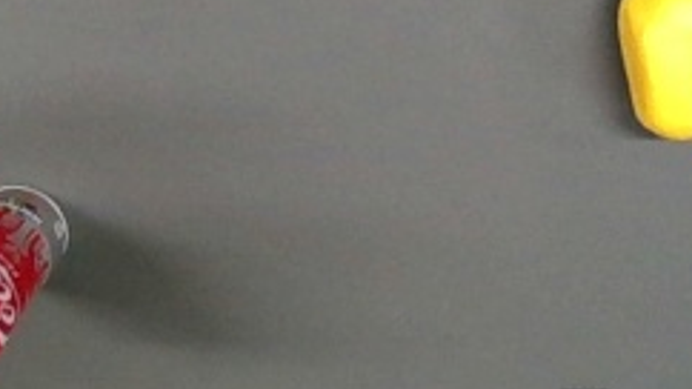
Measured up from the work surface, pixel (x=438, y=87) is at 0 inches.
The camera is 21 inches above the work surface.
